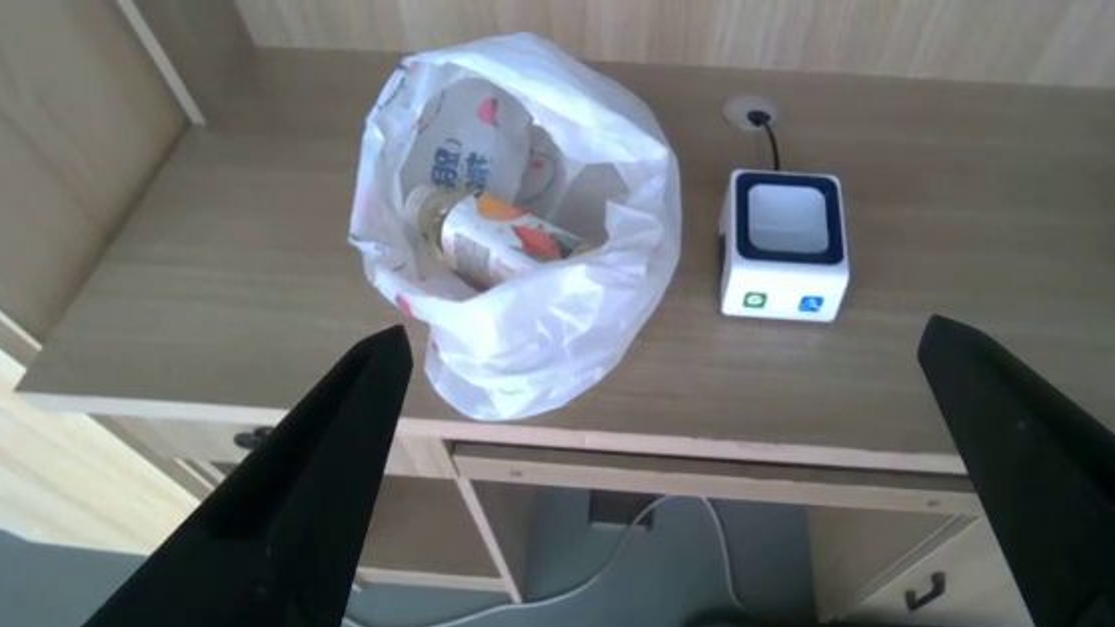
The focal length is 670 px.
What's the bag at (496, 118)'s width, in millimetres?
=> The real width of the bag at (496, 118) is roughly 255 mm.
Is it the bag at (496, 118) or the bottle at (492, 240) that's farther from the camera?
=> In terms of distance to the camera, between the bag at (496, 118) and the bottle at (492, 240) the larger belongs to the bag.
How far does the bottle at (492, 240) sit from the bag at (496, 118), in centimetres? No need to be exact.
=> Measured point to point, the bag at (496, 118) and the bottle at (492, 240) are 15 cm apart.
